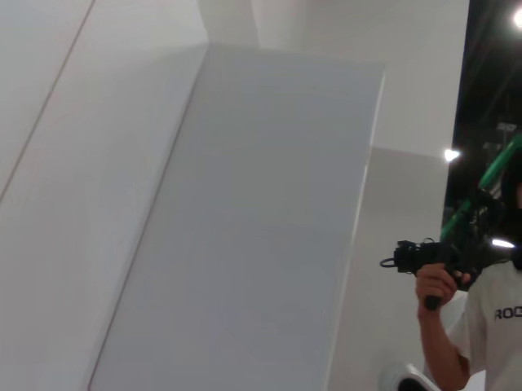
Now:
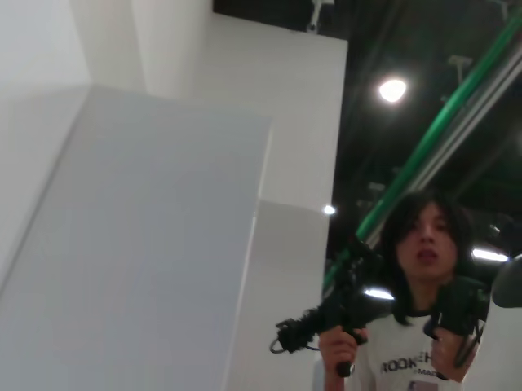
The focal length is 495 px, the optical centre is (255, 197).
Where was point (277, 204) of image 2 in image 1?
[392, 151]
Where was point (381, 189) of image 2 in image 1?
[511, 129]
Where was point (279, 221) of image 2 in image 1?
[393, 167]
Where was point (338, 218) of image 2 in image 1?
[461, 163]
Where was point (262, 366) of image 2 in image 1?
[375, 310]
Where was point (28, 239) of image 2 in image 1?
[162, 189]
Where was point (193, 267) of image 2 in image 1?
[307, 215]
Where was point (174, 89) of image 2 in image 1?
[285, 37]
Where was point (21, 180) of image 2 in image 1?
[154, 137]
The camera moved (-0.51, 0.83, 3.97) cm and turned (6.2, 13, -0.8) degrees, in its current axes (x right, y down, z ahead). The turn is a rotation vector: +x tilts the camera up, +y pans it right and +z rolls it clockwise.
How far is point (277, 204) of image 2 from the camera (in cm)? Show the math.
Same point in image 1: (392, 151)
Lens distortion: small
Without the rotation = (392, 151) rotated by (-6.2, -13, 0.8) degrees = (276, 207)
Parallax in y = 207 - 204 = 3 px, too small to triangulate
Depth ≈ 206.0 cm
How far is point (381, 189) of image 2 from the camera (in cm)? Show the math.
Same point in image 1: (511, 129)
Lens distortion: small
Without the rotation = (511, 129) rotated by (-6.2, -13, 0.8) degrees = (381, 189)
Parallax in x = 381 - 381 = 0 px, too small to triangulate
Depth ≈ 469.1 cm
